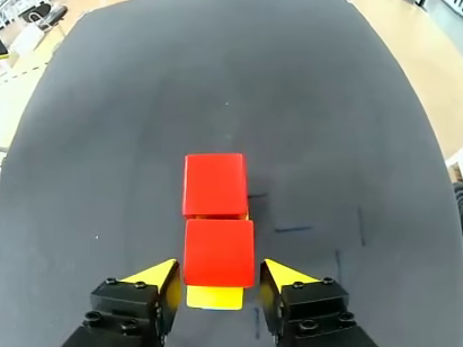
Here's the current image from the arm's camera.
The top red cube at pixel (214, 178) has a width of 29 mm.
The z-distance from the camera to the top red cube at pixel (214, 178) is 112 mm.
